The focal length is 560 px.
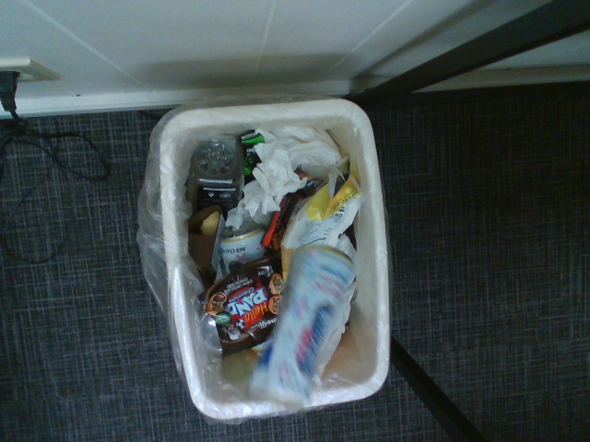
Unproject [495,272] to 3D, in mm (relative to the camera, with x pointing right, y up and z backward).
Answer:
(347, -86, -969)

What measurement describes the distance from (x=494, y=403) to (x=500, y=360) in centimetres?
7.9

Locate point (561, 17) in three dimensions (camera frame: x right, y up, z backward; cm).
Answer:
(18.3, 14.1, -38.6)

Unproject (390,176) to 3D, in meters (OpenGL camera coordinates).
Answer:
(0.159, 0.076, -0.924)

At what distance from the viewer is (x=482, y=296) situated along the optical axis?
97.2cm

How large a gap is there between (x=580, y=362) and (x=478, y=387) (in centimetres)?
19.3

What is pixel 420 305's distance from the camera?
0.959 meters

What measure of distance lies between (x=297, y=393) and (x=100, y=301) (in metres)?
0.386

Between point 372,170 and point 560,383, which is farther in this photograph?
point 560,383

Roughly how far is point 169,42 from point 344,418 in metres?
0.698

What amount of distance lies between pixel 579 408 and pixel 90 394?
84.8 centimetres

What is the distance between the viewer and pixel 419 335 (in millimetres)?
966

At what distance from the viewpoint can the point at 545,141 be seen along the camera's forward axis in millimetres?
952

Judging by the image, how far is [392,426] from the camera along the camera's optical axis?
0.961 metres

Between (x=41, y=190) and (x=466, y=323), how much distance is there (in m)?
0.722

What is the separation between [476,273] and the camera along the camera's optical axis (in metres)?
0.965

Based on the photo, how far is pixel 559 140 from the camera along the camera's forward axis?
3.133 feet

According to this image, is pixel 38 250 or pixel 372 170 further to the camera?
pixel 38 250

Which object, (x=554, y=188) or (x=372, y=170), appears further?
(x=554, y=188)

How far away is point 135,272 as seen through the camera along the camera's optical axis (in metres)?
0.857

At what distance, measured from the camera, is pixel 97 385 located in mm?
872
